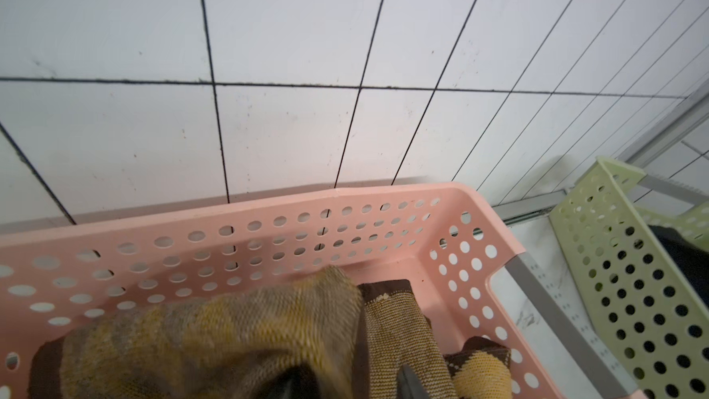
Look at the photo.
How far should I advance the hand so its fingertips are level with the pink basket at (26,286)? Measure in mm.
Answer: 35
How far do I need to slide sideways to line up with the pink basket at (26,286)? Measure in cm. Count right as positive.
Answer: -14.1
